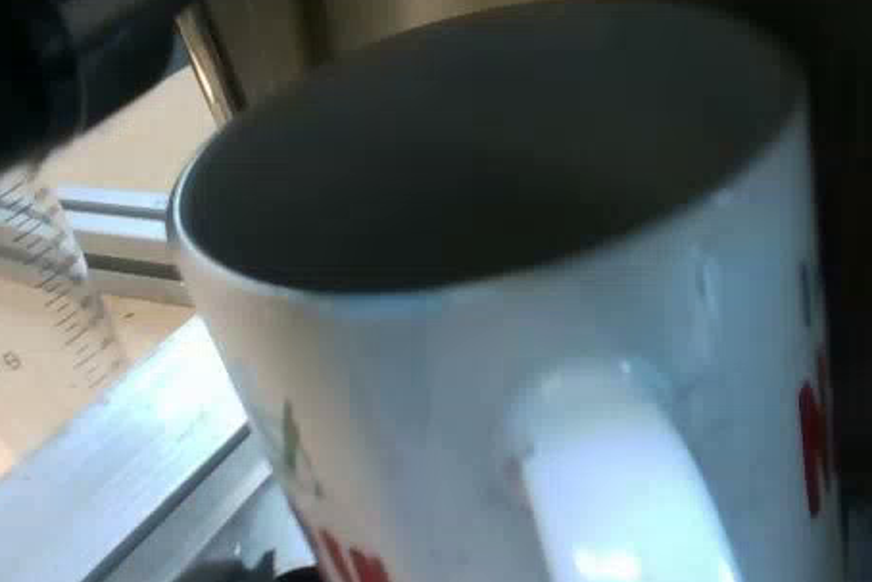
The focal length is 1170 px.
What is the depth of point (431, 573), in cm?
14.0
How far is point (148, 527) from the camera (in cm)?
25.7
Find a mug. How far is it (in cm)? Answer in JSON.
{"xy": [429, 335], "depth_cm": 11.9}
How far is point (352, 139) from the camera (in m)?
0.170
